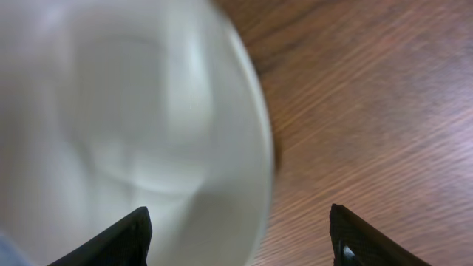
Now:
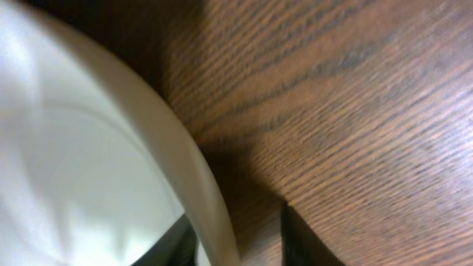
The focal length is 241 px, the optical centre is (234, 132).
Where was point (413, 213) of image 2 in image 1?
[399, 112]
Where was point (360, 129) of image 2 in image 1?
[361, 45]
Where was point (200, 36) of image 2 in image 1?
out of view
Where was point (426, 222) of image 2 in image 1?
[409, 118]
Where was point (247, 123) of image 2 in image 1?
[273, 45]
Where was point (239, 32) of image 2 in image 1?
out of view
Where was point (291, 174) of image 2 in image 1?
[306, 85]
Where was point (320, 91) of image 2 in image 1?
[331, 15]
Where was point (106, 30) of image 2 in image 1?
out of view
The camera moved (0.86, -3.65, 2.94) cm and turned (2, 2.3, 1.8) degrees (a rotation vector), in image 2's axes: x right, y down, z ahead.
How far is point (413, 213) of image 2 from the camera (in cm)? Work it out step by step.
Same point in image 1: (399, 112)
Lens distortion: small
Corrected for the turn = (399, 112) rotated by (-2, -2.3, -1.8) degrees = (384, 116)
Shift in y = 116 - 213 = -97 px
Pixels from centre = 116 - 132 = -16 px
Depth = (focal length * move down - pixels from centre * move ahead) / shift = (241 * (-3.65) - (-16) * 2.94) / (-97) = (-879.65 - (-47.04)) / (-97) = -832.61 / (-97) = 8.6 cm
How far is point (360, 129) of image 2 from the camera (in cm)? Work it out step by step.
Same point in image 1: (361, 45)
Lens distortion: small
Corrected for the turn = (361, 45) rotated by (-2, -2.3, -1.8) degrees = (345, 52)
Shift in y = 52 - 129 = -77 px
Pixels from centre = 52 - 132 = -80 px
Depth = (focal length * move down - pixels from centre * move ahead) / shift = (241 * (-3.65) - (-80) * 2.94) / (-77) = (-879.65 - (-235.2)) / (-77) = -644.45 / (-77) = 8.4 cm
